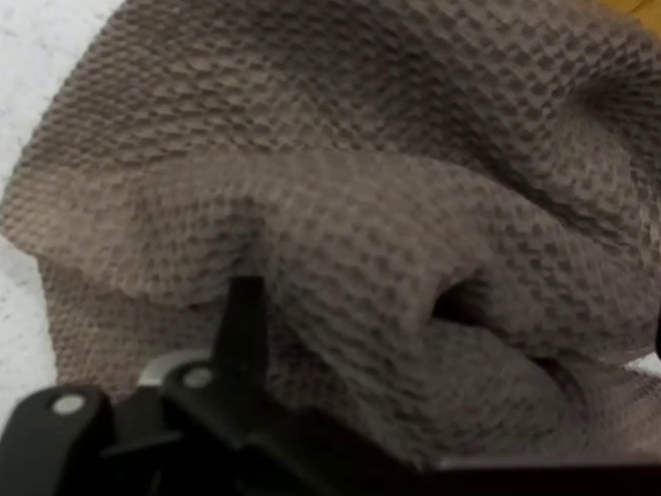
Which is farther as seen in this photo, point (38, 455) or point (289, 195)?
point (289, 195)

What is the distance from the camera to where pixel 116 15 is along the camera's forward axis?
167 mm

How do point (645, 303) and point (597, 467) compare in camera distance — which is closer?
point (597, 467)

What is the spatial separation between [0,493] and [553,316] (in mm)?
117

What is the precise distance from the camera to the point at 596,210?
16.9cm

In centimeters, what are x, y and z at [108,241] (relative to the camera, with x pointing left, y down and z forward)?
(5.2, -0.1, 17.0)

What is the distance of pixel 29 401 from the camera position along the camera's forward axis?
0.110 meters

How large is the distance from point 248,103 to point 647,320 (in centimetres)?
10.6

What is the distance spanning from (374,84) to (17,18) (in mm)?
89

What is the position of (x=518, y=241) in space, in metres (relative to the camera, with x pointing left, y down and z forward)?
(-0.040, -0.001, 0.157)

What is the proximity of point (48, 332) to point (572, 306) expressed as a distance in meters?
0.145

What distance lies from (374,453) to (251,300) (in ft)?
0.193

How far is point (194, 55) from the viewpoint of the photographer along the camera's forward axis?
6.58 inches

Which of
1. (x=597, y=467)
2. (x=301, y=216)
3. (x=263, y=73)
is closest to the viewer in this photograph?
(x=597, y=467)

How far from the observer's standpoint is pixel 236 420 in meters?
0.104

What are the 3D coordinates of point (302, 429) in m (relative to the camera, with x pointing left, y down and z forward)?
(0.004, 0.023, 0.096)

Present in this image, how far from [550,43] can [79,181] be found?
114mm

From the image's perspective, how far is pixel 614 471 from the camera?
3.78 inches

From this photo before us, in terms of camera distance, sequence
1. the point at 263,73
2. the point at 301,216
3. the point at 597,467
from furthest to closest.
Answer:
the point at 263,73 > the point at 301,216 > the point at 597,467

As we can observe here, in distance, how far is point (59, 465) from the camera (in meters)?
0.096

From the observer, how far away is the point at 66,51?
182mm

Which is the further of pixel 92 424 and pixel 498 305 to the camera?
pixel 498 305

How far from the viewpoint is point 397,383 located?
14.6 cm
